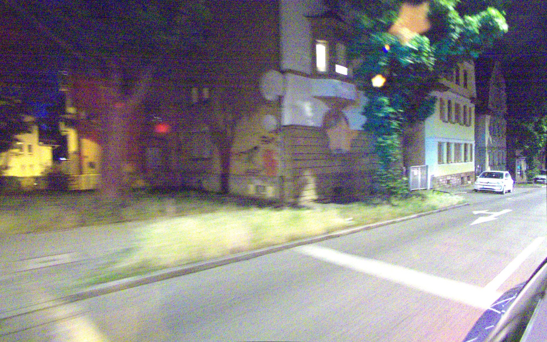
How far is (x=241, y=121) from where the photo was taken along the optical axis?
13165 millimetres

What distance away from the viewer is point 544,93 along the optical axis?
93.0 ft

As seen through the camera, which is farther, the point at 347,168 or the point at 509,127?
the point at 509,127

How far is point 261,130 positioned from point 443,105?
15.4 meters

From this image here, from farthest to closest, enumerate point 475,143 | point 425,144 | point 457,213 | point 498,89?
point 498,89 → point 475,143 → point 425,144 → point 457,213

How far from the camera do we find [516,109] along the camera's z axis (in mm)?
29881

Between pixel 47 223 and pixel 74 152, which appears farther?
pixel 74 152

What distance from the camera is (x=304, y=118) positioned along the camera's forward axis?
11158 mm

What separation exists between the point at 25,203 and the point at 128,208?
3218mm

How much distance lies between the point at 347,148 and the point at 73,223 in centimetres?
1057

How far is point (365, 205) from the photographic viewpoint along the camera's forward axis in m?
9.89

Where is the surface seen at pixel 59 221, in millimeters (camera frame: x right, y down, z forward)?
(-4875, 1192, 6555)

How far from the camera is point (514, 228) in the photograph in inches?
279

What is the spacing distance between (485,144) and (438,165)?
1291cm

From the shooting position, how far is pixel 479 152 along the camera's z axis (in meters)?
28.7

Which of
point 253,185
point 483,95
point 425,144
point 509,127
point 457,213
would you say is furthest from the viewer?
point 509,127

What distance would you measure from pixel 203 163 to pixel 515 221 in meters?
13.7

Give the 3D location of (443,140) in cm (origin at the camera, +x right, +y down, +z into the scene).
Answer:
(1241, -188, 2025)

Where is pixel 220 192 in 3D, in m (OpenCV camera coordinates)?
(-2.38, 1.17, 13.70)

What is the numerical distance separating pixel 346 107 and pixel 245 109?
4616mm

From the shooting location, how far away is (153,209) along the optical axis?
8.02 metres

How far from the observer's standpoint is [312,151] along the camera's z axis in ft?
37.7
